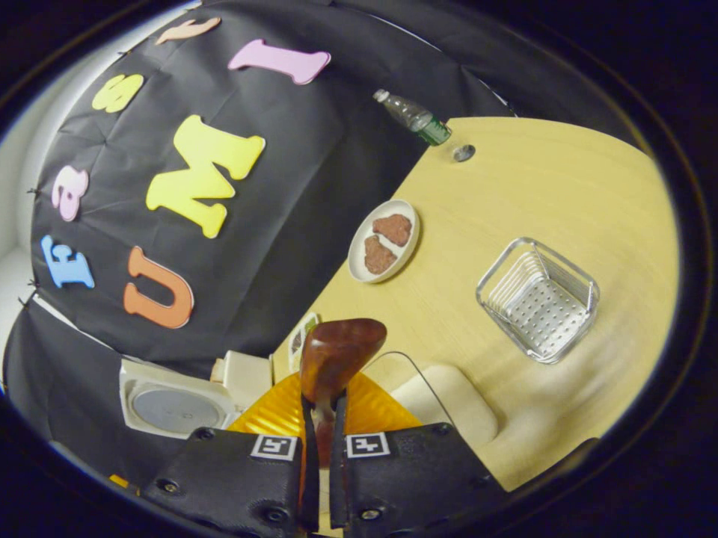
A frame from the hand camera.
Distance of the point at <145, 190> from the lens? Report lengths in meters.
0.491 m.

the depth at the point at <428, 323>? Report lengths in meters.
0.338 m.

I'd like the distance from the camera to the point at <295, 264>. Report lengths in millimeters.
705 mm.

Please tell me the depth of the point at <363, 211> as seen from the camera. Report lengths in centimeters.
67.1 cm.

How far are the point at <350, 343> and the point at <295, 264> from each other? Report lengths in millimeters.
654 mm.

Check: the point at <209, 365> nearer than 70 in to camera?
Yes.

